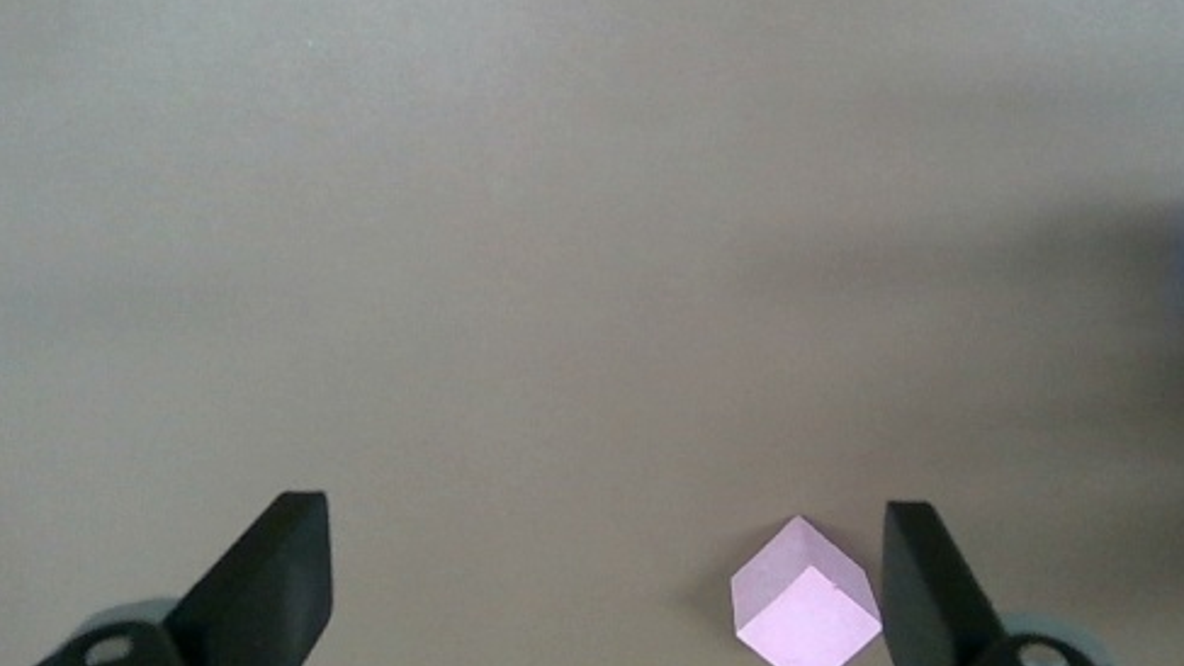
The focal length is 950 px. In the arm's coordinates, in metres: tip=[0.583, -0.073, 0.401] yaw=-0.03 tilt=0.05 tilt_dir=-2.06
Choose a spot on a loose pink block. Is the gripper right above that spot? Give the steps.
Loose pink block: at (803, 606)
Going straight down, the gripper lands at: (666, 206)
Offset right in the image ≈ 0.078 m
Offset up in the image ≈ -0.228 m
Image right, in the arm's axes = (cos(yaw), sin(yaw)) = (cos(-0.03), sin(-0.03)) = (1.000, -0.030)
Image up, in the arm's axes = (-sin(yaw), cos(yaw)) = (0.030, 1.000)
Move = offset right · image right + offset up · image up = 0.078 · (1.000, -0.030) + (-0.228) · (0.030, 1.000) = (0.071, -0.230) m
Goal = tip + move = (0.583, -0.073) + (0.071, -0.230) = (0.654, -0.303) m
Length of the move = √(0.071² + (-0.230)²) = 0.241 m
Lined up (within 0.02 m)? 0.241 ≥ 0.02, so no
